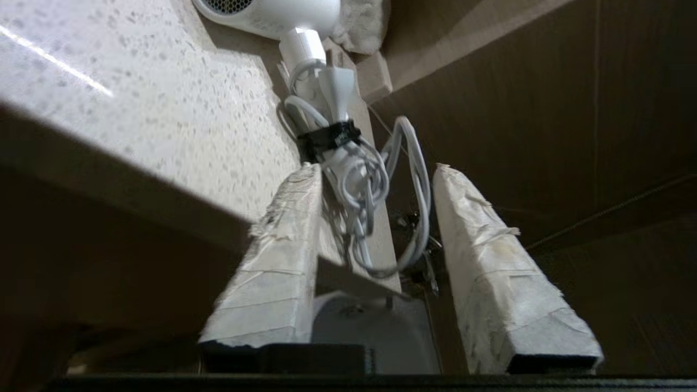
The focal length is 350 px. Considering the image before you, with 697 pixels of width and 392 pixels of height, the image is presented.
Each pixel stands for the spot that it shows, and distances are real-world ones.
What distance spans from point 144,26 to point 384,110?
38.5cm

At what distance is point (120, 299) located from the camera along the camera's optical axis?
1.061 ft

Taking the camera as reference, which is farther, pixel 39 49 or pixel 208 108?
pixel 208 108

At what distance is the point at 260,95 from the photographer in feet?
0.794

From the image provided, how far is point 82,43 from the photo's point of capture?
5.33 inches

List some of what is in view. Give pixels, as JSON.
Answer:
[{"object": "cord", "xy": [371, 207]}]

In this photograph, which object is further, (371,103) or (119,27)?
(371,103)

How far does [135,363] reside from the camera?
54.3 cm

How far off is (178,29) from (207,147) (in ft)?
0.227

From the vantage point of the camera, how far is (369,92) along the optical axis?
1.594 ft

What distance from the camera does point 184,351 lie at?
19.19 inches

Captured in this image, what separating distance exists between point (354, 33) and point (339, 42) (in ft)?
0.080

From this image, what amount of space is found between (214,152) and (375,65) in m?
0.370

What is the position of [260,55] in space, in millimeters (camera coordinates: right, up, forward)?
(-67, 107, 264)

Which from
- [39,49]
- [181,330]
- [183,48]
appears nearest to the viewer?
[39,49]

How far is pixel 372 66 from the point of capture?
49.7 centimetres

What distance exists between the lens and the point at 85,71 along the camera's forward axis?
0.132 metres

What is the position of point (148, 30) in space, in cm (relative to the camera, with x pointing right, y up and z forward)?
(-9.7, 8.0, 16.9)
